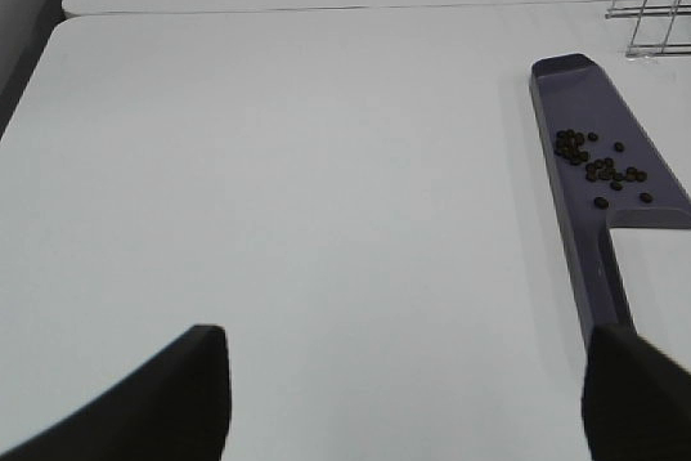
How far are the tips of the gripper jaws from the dustpan at pixel [604, 197], in cm? -> 41
Along the gripper's forward direction, how far do the fingertips have left to the coffee beans at pixel [600, 166], in cm? -> 39
How far apart sideways are the gripper tips and the coffee beans at pixel [600, 166], and in what direction, in cm? Positive means right. -> 16
